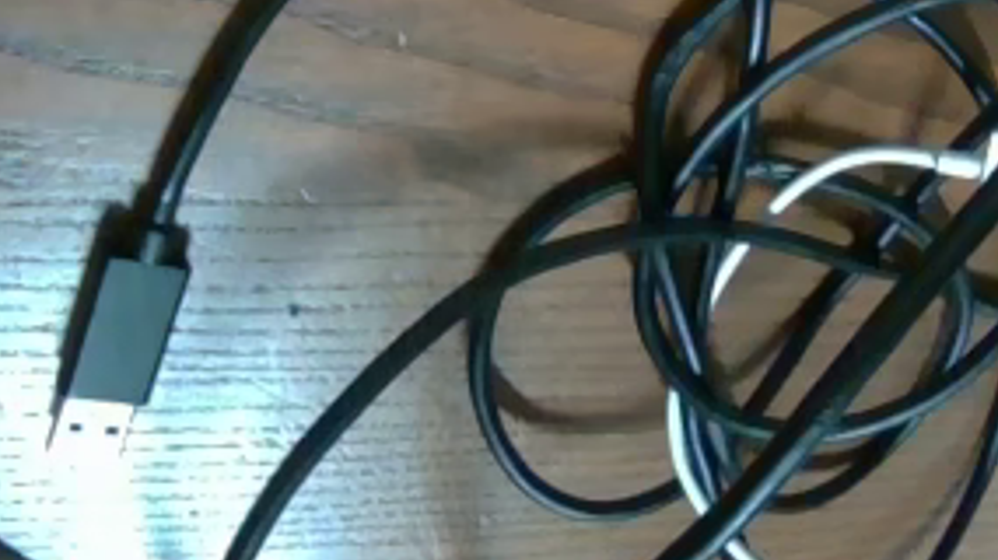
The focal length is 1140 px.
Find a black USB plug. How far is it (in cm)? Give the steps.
Pixel: (134, 288)
Edge pixels: (72, 329), (158, 358)
Apparent size = √((158 − 72)² + (358 − 329)²) = 91 px
Real size ≈ 1.4 cm
Distance from the camera = focal length × real size ÷ apparent size = 1140 × 1.4 ÷ 91 = 17.5 cm
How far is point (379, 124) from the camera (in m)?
0.20
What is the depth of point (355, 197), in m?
0.20
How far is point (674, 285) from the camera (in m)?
0.22
